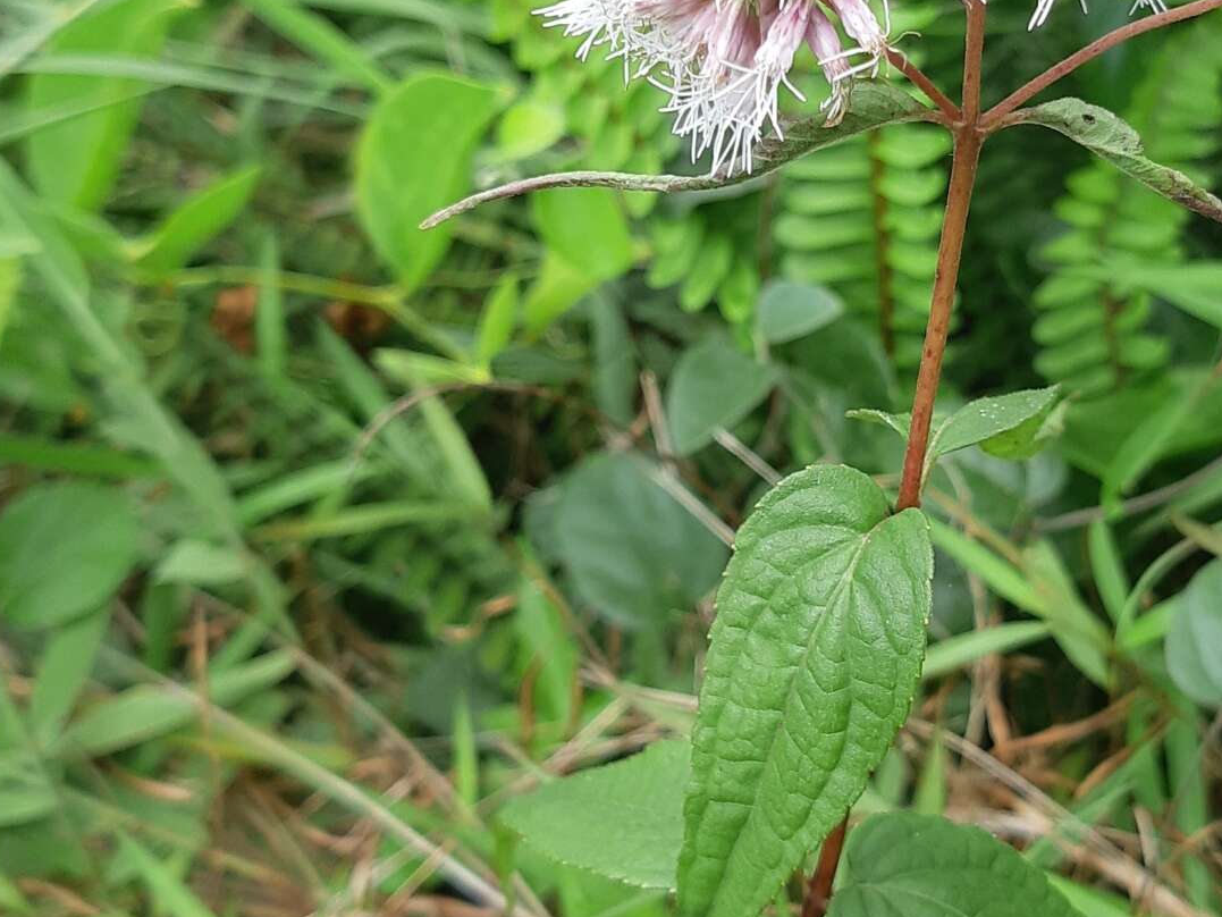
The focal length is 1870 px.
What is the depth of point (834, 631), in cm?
17.5
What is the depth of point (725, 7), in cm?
18.6
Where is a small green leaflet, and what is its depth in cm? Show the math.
Location: (714, 182)
Opposite edges: (421, 224), (928, 108)
Size in the image = sqrt((928 - 421)^2 + (224 - 108)^2) = 520 px
Actual size ≈ 4.9 cm
Depth = focal length * actual size / size in the image = 1870 * 4.9 / 520 = 17.6 cm
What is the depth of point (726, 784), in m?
0.174
